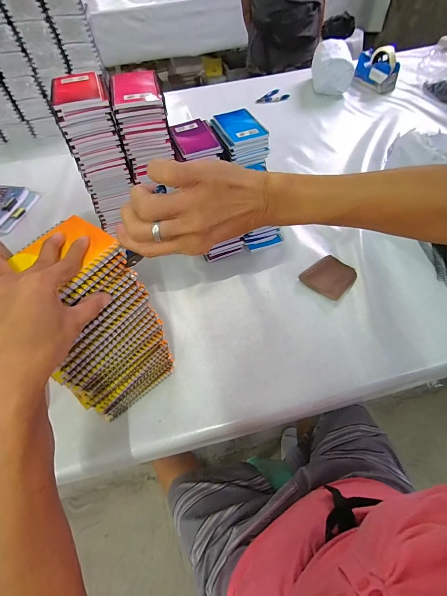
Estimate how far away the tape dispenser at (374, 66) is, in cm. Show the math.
Endpoints: (381, 46), (381, 94)
Actual span ≈ 17.7 cm
Span in pixels = 94 - 46 = 48 px
Focal length ≈ 290 px
Depth = focal length * actual span / span in pixels = 290 * 17.7 / 48 = 106.9 cm
